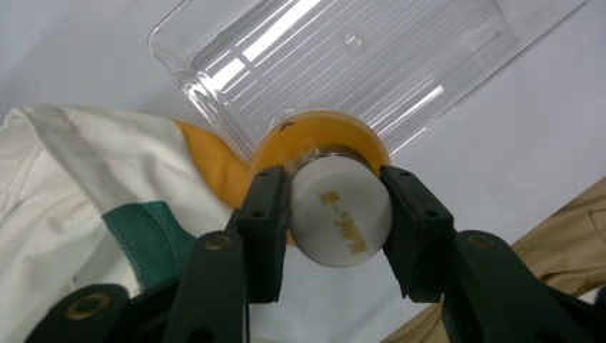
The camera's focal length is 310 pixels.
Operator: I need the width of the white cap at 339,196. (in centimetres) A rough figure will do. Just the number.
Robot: 3
